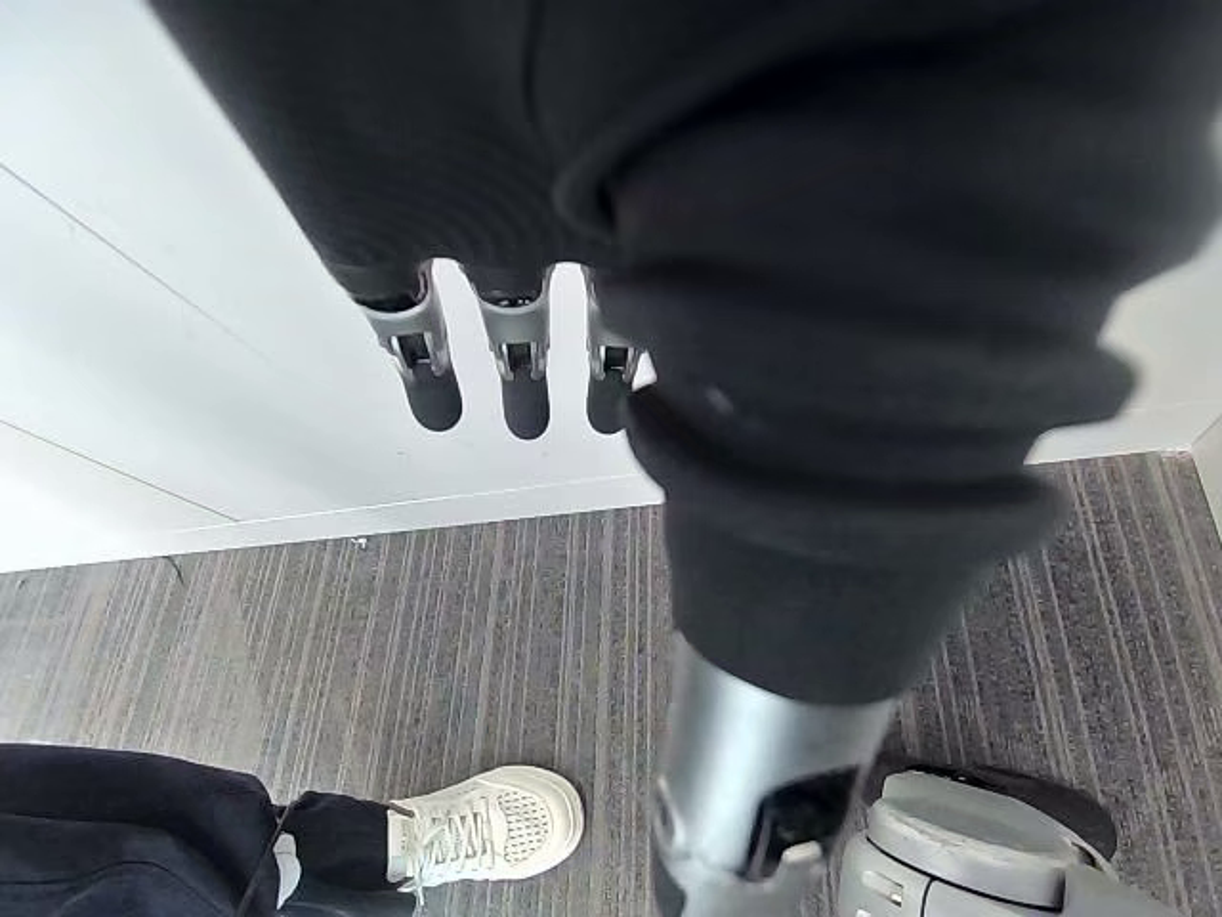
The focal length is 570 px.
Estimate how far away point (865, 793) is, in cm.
52.7
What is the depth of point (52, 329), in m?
0.430
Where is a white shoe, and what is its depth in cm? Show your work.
Location: (510, 822)
Edges: (391, 837), (582, 814)
Size in the image = sqrt((582 - 391)^2 + (837 - 814)^2) = 192 px
Real size: about 18.8 cm
Distance = focal length * real size / size in the image = 570 * 18.8 / 192 = 55.8 cm
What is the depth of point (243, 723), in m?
0.799
